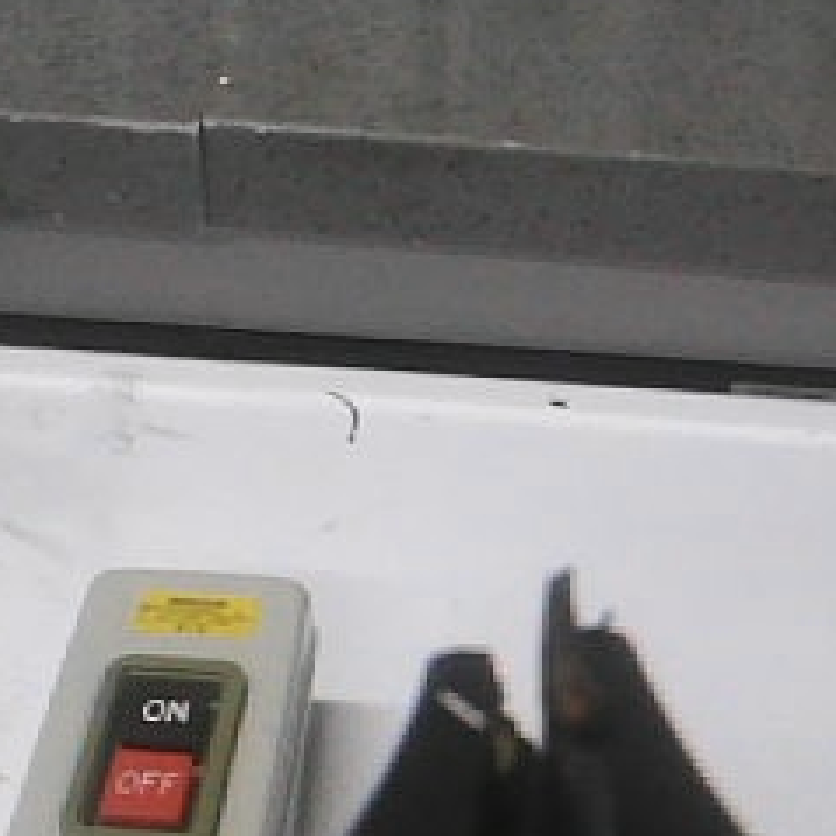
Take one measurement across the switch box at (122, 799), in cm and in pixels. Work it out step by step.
Real size: about 5.9 cm
Edges: (21, 785), (291, 823)
Size in pixels = sqrt((291 - 21)^2 + (823 - 785)^2) = 273 px
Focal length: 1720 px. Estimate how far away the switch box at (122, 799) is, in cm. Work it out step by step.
Distance = focal length * real size / size in pixels = 1720 * 5.9 / 273 = 37.2 cm
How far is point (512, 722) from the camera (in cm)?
9.7
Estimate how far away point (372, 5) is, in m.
0.598
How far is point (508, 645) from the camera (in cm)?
48.5
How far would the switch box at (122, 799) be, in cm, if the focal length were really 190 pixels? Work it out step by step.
Distance = focal length * real size / size in pixels = 190 * 5.9 / 273 = 4.1 cm
